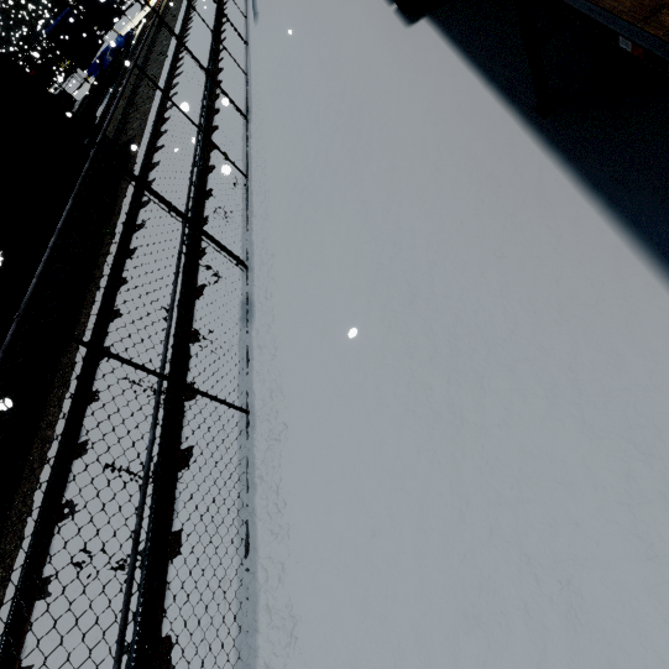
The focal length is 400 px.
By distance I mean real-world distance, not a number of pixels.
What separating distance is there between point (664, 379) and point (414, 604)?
83.9 inches

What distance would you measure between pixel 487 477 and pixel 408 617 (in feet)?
3.23

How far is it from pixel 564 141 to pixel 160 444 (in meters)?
4.99

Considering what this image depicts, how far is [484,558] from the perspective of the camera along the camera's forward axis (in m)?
2.47

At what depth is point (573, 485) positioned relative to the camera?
97.2 inches

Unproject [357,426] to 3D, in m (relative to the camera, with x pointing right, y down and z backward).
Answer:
(0.20, 0.74, -3.27)

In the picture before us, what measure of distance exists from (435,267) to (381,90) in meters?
3.86

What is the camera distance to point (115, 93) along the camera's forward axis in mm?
17394

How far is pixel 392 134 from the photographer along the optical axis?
211 inches

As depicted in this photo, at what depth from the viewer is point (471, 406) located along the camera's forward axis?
292 cm

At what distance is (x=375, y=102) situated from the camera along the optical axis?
5.92m

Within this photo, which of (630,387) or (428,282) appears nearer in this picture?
(630,387)

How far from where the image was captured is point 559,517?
2.41 meters

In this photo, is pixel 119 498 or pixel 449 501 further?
pixel 119 498

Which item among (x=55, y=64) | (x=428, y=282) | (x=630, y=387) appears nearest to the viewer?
(x=630, y=387)

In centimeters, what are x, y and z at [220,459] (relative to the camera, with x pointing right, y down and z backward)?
(-97, 106, -344)

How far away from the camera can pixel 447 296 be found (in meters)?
3.51

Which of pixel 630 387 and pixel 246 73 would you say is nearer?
pixel 630 387

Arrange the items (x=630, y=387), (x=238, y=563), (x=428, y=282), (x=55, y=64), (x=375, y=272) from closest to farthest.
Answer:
(x=630, y=387) < (x=238, y=563) < (x=428, y=282) < (x=375, y=272) < (x=55, y=64)

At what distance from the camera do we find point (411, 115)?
209 inches

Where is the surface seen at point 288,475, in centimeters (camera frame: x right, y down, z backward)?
(-38, 119, -341)

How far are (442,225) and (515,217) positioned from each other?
681mm

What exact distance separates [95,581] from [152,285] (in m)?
4.08
